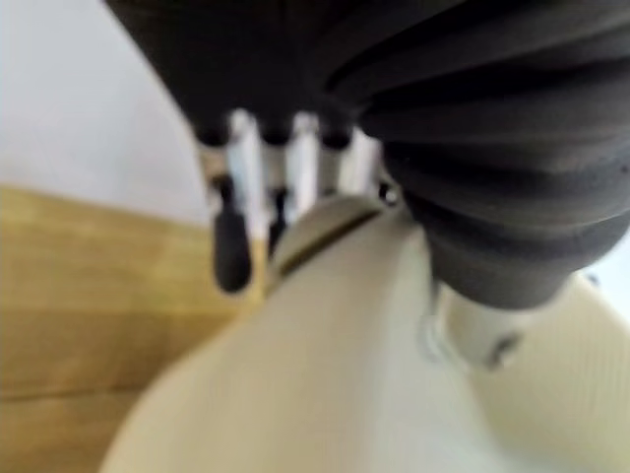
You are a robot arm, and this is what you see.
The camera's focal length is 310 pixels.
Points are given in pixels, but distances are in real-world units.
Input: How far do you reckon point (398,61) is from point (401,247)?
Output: 4.8 cm
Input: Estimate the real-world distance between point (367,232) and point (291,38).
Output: 5.4 cm
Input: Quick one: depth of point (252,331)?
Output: 10.0 cm
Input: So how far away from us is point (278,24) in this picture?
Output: 6.9 cm
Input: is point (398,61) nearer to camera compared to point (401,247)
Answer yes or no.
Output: yes
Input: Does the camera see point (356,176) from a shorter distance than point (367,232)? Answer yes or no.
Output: no
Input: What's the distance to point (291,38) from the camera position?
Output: 7.0 cm
